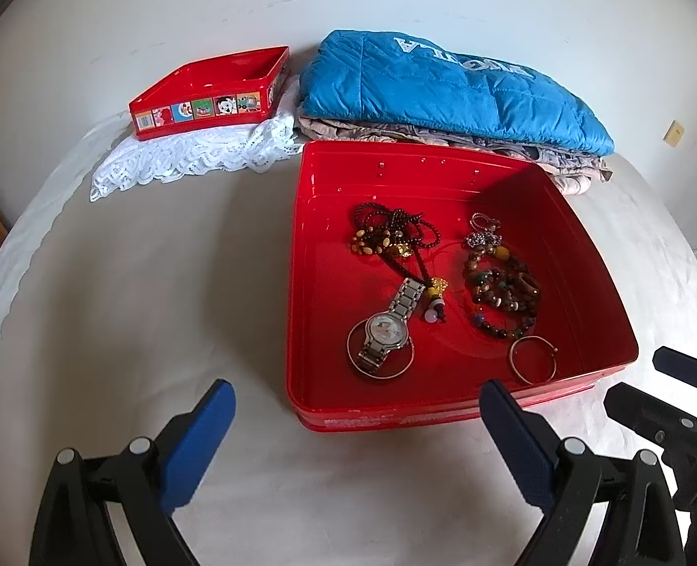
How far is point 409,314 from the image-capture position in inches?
8.69

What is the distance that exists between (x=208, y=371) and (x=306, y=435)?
0.280 ft

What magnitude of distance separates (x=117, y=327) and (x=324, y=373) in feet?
0.63

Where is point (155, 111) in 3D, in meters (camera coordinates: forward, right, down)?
(0.332, -0.285, -0.257)

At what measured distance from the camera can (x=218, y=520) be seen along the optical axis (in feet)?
0.46

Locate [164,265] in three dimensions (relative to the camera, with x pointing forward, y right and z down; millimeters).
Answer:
(255, -175, -19)

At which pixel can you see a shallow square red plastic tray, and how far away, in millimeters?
[317,282], 249 millimeters

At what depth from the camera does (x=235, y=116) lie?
36.6 centimetres

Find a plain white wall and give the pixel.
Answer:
(156,18)

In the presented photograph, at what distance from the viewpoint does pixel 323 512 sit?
0.15 metres

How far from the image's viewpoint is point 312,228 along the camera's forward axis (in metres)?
0.28

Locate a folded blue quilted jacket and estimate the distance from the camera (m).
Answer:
(446, 89), 0.313 m

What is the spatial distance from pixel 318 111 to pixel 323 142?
11.2cm

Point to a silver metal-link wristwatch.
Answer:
(385, 329)

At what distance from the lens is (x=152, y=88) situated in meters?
0.37

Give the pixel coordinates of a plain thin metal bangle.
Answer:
(532,358)

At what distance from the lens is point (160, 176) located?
0.33 metres

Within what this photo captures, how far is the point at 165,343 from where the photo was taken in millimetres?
211

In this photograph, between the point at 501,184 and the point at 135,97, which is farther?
the point at 135,97

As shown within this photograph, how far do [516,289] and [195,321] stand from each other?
27.5 cm

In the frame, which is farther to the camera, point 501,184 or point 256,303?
point 501,184
